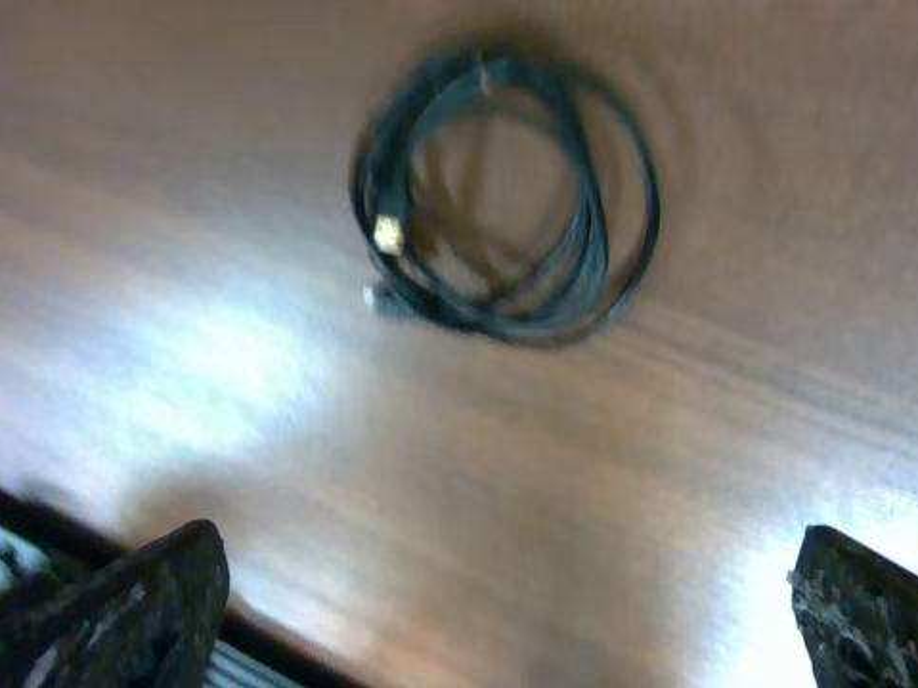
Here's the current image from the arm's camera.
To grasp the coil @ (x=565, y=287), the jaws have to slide right.
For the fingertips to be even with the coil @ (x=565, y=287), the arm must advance 9.2 inches.
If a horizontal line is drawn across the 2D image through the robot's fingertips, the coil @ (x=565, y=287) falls above it.
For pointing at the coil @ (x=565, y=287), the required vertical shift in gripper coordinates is down.
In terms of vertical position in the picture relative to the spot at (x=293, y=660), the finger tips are further up.
